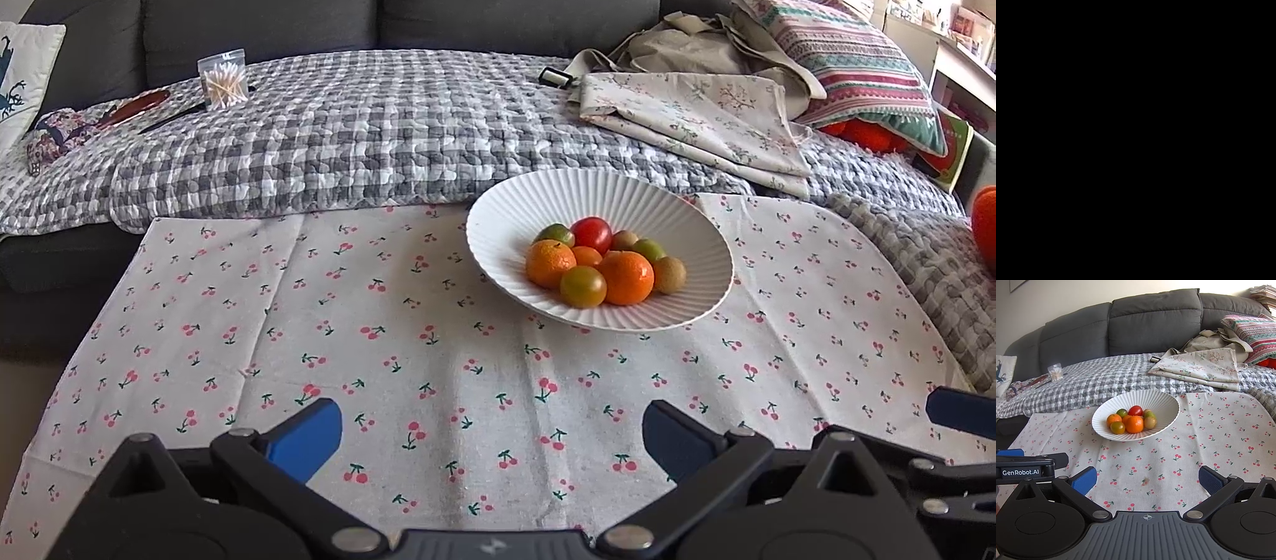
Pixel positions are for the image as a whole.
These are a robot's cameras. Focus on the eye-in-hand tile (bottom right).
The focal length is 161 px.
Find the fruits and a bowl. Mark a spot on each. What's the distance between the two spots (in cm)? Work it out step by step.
Fruits: pixel (1134, 424), depth ≈ 34.1 cm
Bowl: pixel (1113, 400), depth ≈ 45.2 cm
Difference across the image ≈ 10.1 cm
Depth difference = 45.2 - 34.1 = 11.1 cm
Straight-line distance = sqrt(difference across the image^2 + depth difference^2) = sqrt(10.1^2 + 11.1^2) = 15.0 cm
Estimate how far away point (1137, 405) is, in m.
0.414
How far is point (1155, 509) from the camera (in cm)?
22.4
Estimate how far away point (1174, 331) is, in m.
0.784
